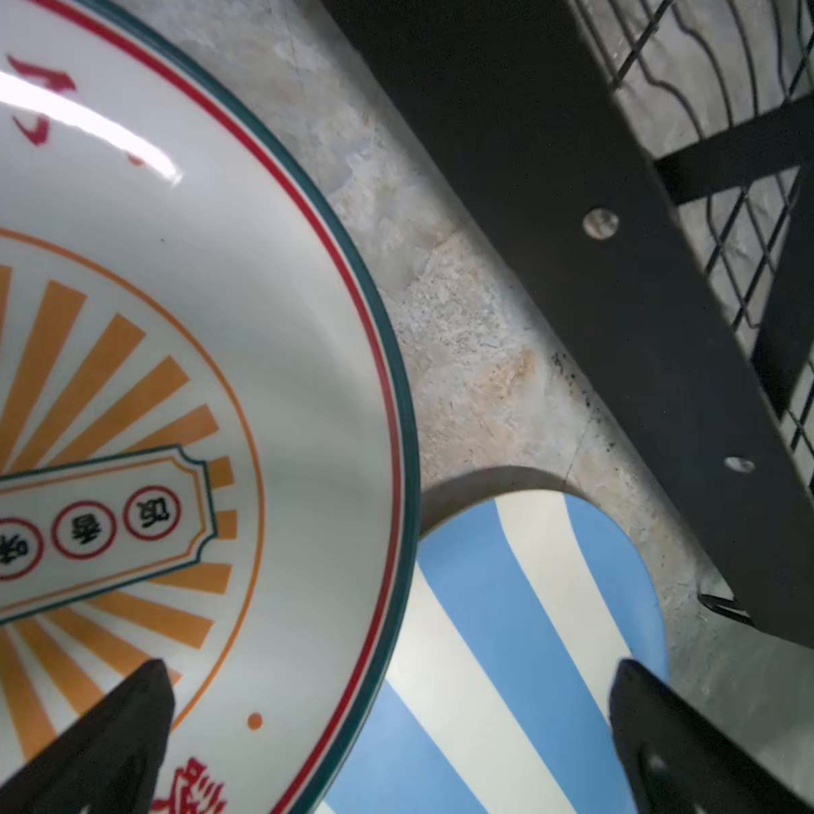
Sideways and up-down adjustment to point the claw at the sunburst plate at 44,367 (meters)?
left 0.075 meters / up 0.052 meters
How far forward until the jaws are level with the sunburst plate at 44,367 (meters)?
~0.034 meters
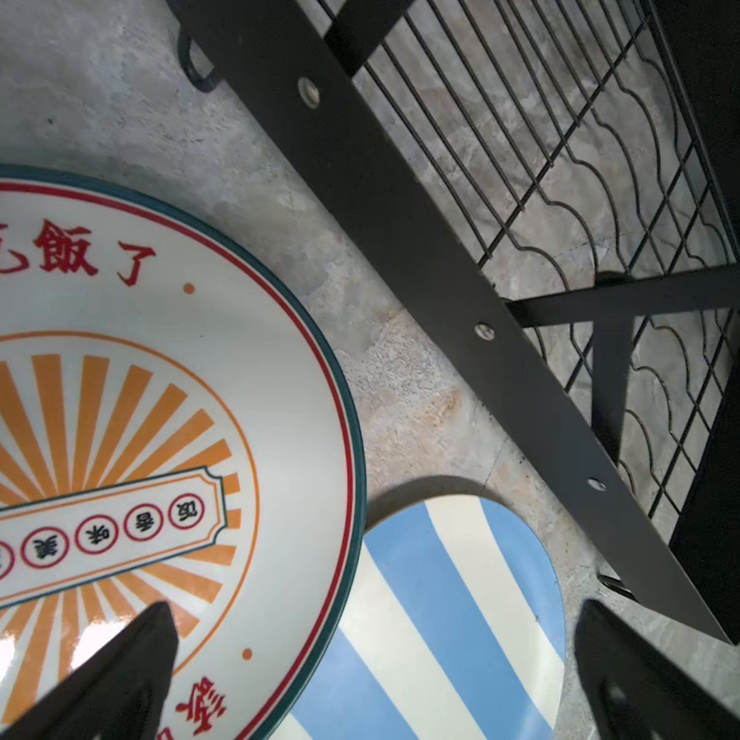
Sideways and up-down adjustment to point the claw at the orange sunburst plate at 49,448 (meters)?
left 0.106 meters / up 0.008 meters
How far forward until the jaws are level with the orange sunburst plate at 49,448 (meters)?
~0.052 meters
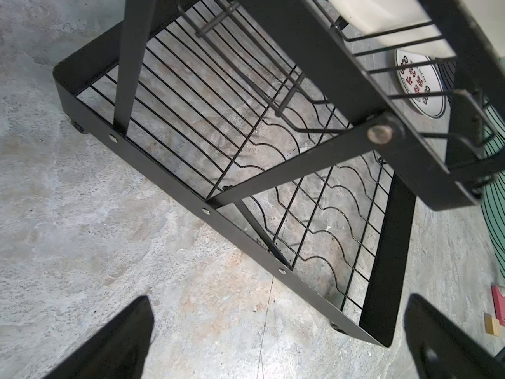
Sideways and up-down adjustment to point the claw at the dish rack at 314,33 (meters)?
right 0.012 meters / up 0.083 meters
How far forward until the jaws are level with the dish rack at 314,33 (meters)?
~0.029 meters
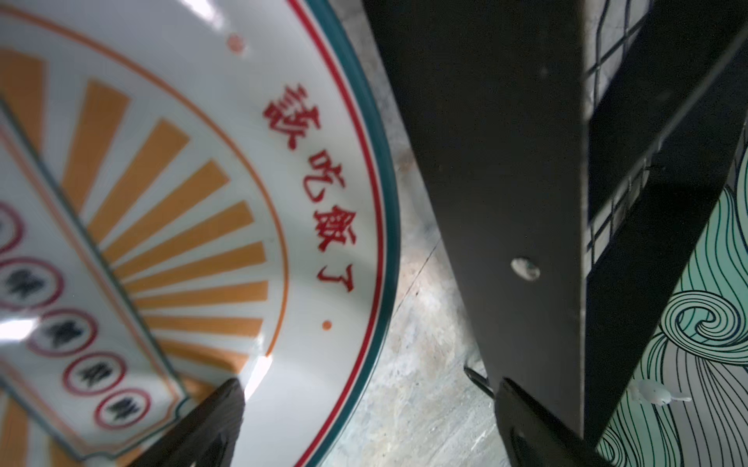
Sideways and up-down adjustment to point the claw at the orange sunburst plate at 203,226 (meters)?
left 0.051 meters / up 0.055 meters
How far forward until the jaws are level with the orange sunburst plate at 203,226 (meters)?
~0.014 meters
